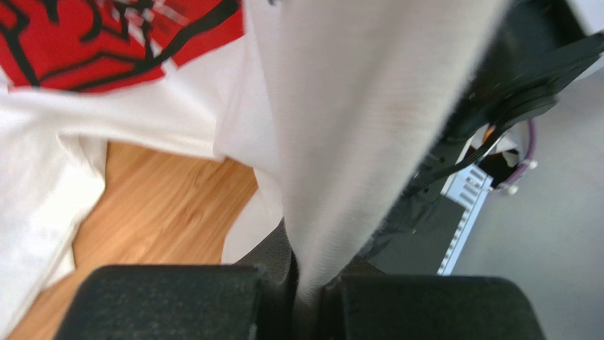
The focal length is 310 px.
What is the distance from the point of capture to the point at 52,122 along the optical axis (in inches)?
9.25

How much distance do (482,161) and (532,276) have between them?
0.416ft

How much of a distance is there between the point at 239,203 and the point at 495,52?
0.767ft

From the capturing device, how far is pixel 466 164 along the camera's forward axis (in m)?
0.276

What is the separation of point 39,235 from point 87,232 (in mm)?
29

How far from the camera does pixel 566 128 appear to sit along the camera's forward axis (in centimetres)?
37.5

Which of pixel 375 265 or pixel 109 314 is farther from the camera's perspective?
pixel 375 265

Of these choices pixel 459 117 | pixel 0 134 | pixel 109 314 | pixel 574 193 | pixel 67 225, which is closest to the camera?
pixel 109 314

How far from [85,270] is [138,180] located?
0.266 ft

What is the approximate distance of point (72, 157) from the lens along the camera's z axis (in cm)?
24.6

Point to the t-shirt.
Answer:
(355, 106)

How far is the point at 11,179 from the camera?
0.719 ft

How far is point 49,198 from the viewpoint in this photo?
0.237 m

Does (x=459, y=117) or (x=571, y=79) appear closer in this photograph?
(x=571, y=79)

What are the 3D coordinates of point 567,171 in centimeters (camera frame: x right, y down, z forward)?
(30.7, -0.2, 35.6)

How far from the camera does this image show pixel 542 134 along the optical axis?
365 millimetres

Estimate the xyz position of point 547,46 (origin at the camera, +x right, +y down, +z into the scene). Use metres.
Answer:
(0.162, -0.085, 0.204)

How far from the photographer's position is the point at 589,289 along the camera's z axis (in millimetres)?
318
